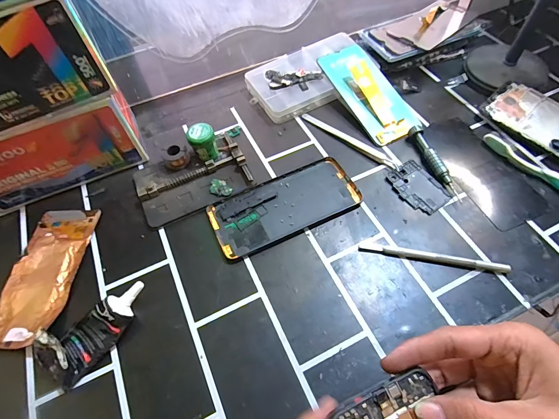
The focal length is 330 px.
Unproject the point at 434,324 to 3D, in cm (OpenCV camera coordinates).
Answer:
(13.9, 10.3, 29.3)

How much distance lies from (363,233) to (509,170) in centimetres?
19.7

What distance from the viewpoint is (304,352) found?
0.945ft

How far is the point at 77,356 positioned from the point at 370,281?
273mm

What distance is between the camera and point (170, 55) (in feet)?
1.410

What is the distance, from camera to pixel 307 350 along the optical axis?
28.8 cm

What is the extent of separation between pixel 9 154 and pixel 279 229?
28.8 centimetres

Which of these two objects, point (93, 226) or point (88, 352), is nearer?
point (88, 352)

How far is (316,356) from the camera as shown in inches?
11.25

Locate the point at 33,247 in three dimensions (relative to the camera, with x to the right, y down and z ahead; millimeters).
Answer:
(-265, 41, 357)

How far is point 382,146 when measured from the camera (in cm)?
40.8

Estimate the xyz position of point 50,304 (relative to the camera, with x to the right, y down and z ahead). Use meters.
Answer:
(-0.222, 0.092, 0.322)

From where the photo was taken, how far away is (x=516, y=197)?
367mm

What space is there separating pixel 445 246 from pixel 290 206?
165mm

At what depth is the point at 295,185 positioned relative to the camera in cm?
38.1

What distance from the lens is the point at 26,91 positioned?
297mm

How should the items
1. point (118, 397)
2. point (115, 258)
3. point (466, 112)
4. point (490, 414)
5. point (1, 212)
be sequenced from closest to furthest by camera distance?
point (490, 414) → point (118, 397) → point (115, 258) → point (1, 212) → point (466, 112)

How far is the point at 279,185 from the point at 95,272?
0.705 ft

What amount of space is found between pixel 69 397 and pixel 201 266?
5.93 inches

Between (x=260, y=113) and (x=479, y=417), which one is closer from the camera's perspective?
(x=479, y=417)

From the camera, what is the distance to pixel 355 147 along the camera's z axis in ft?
1.328

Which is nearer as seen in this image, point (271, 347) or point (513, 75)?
point (271, 347)

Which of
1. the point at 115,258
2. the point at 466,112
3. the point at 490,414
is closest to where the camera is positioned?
the point at 490,414
